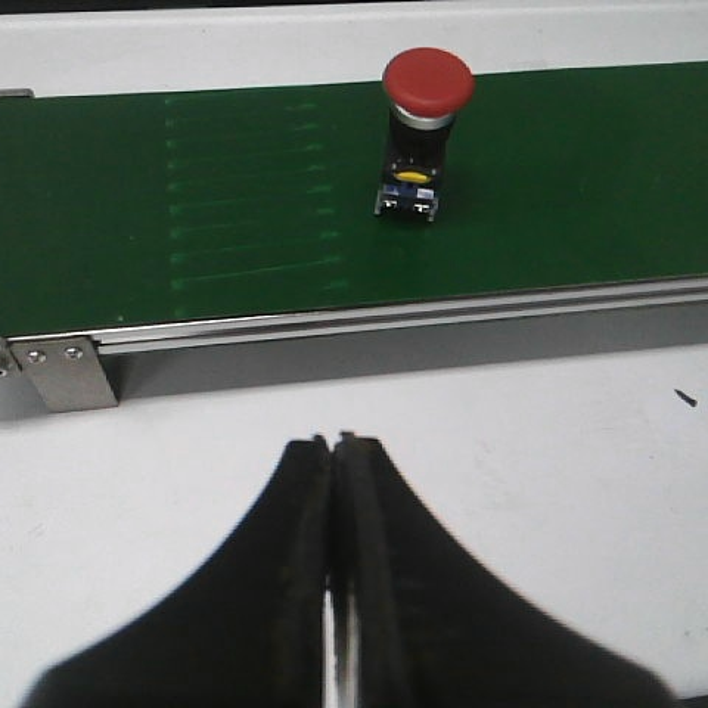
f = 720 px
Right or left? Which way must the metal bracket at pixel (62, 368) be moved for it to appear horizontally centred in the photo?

Right

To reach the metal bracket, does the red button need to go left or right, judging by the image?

Left

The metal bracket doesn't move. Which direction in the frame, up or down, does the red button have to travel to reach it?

Down

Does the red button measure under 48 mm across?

Yes

